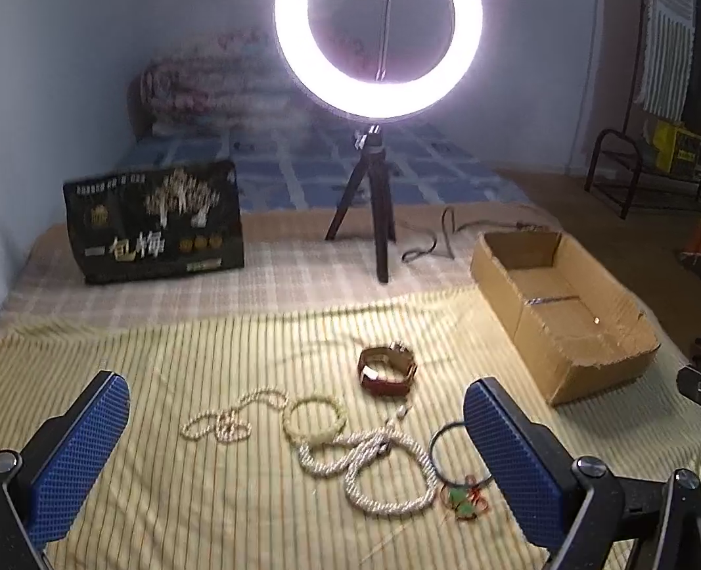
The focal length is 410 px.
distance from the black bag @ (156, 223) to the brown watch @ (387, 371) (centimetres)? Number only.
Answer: 34.1
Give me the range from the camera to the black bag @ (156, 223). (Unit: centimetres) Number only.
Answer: 47.6
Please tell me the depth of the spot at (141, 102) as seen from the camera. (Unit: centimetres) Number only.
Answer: 106.1
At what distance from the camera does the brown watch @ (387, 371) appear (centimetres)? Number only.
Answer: 42.2
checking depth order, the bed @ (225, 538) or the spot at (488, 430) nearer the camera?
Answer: spot at (488, 430)
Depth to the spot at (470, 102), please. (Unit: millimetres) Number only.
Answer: 1776
